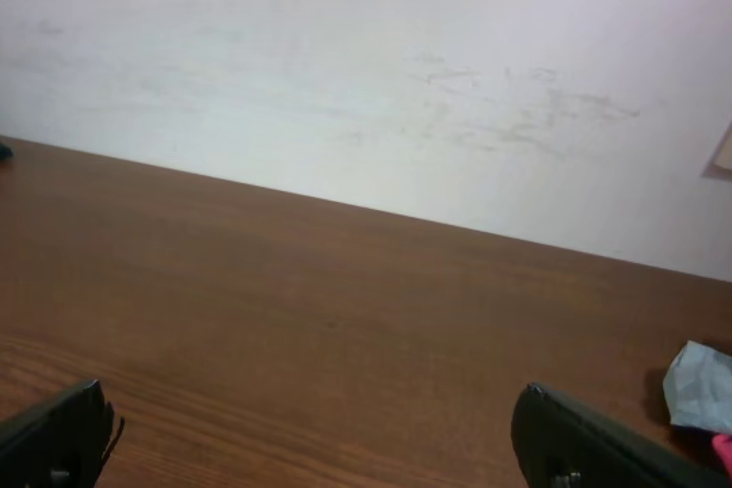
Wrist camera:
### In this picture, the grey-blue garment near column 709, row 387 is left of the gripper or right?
right

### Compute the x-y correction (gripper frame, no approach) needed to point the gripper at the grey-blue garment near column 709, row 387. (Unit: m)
right by 0.303 meters; down by 0.167 meters

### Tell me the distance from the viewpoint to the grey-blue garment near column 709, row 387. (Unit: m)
roughly 0.333 meters

